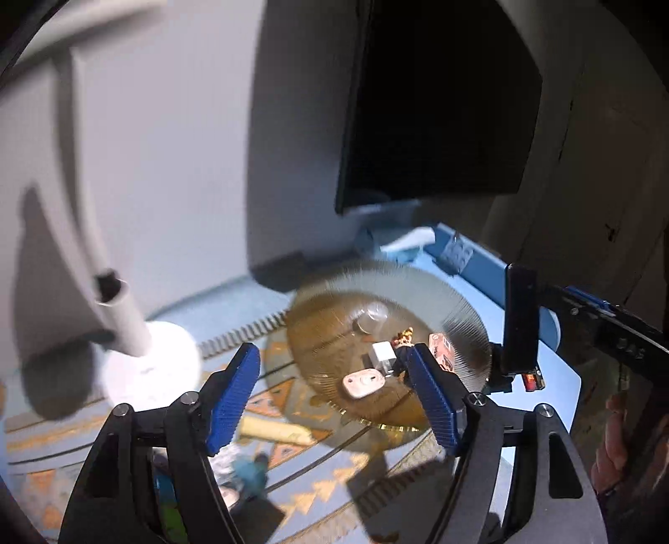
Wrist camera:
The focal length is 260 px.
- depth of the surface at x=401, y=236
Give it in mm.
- Around 510 mm.
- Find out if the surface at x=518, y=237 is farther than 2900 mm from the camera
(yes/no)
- No.
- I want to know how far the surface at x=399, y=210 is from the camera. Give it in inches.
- Around 23.0 in.
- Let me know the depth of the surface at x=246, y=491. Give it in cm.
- Around 18.3 cm.
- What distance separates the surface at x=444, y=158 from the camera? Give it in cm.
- Around 38.7 cm.
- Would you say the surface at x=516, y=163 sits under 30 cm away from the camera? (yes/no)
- No.
